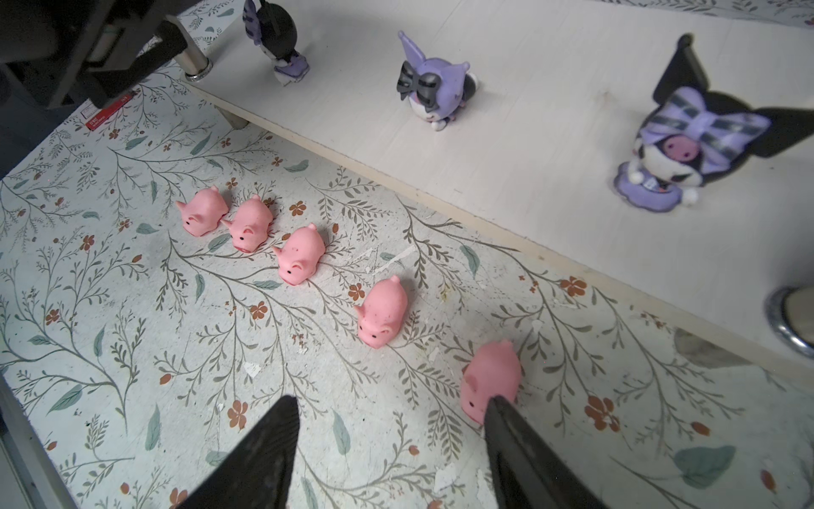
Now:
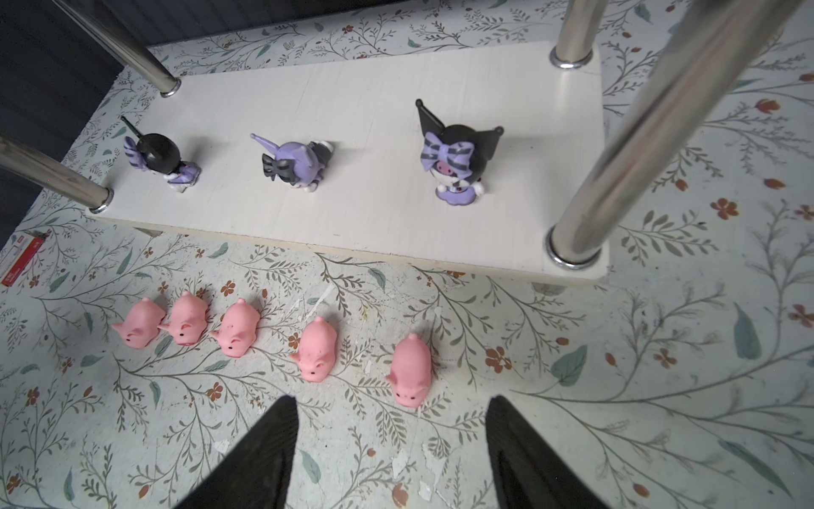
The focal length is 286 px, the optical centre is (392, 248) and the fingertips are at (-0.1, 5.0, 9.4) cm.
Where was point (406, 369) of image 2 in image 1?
[491, 379]
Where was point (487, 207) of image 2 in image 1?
[682, 226]
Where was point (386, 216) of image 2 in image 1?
[529, 190]
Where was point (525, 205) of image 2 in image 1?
[747, 244]
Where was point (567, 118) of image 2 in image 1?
out of view
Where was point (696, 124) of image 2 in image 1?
out of view
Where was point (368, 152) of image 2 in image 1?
[509, 103]
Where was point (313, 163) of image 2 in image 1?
[460, 92]
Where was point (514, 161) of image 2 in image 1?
[740, 179]
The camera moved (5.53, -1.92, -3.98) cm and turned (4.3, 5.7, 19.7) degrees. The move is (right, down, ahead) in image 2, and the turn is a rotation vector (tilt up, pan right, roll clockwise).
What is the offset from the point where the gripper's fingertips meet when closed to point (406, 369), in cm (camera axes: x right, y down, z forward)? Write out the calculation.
Same point in image 1: (491, 379)
Lens distortion: small
Corrected for the turn = (491, 379) rotated by (-4.3, -5.7, -19.7) degrees = (505, 363)
Disparity in x = 505 - 406 = 99 px
Pixels from centre = 505 - 392 = 113 px
Depth = (focal length · move right - pixels from centre · move ahead) / disparity = (286 · 5.53 - 113 · (-3.98)) / 99 = (1581.58 - (-449.74)) / 99 = 2031.32 / 99 = 20.5 cm
Right of the camera ≈ 1.0 cm
Down from the camera ≈ 8.2 cm
From the fingertips = (right, down, depth) - fingertips = (1.0, 8.2, 20.5) - (-0.1, 5.0, 9.4) = (1.1, 3.2, 11.1) cm
Between the fingers? no
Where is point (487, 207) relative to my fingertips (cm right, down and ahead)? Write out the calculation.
Same point in image 1: (682, 226)
Lens distortion: small
Corrected for the turn = (682, 226) rotated by (-4.3, -5.7, -19.7) degrees = (609, 166)
Disparity in x = 609 - 487 = 122 px
Pixels from centre = 609 - 392 = 217 px
Depth = (focal length · move right - pixels from centre · move ahead) / disparity = (286 · 5.53 - 217 · (-3.98)) / 122 = (1581.58 - (-863.66)) / 122 = 2445.24 / 122 = 20.0 cm
Right of the camera ≈ 6.7 cm
Down from the camera ≈ -2.7 cm
From the fingertips = (right, down, depth) - fingertips = (6.7, -2.7, 20.0) - (-0.1, 5.0, 9.4) = (6.8, -7.7, 10.6) cm
Between the fingers? no
